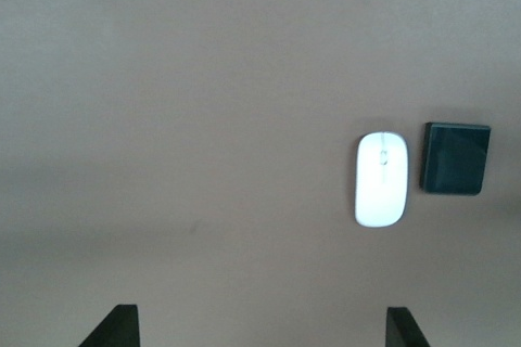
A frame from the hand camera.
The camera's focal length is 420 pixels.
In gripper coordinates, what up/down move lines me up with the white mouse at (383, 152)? Move the gripper 5.5 cm up.
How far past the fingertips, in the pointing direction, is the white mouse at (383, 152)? Looks like 31.5 cm.
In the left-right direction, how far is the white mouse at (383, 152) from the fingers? It comes to 11.6 cm right.
